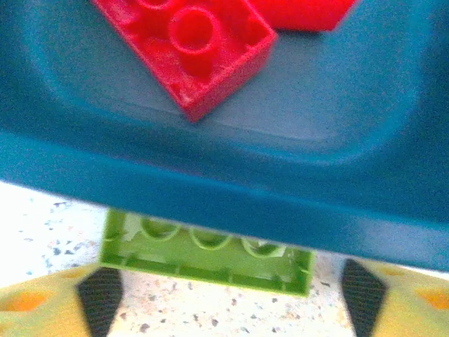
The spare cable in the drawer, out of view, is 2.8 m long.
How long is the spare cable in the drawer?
The spare cable in the drawer is 2.8 m long.

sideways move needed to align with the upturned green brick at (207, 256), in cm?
left by 0.7cm

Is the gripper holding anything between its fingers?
No, the gripper's fingers are open and not gripping anything.

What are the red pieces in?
The red pieces are in the blue container.

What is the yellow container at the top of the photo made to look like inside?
The container at the top is blue, not yellow, and its inside looks smooth.

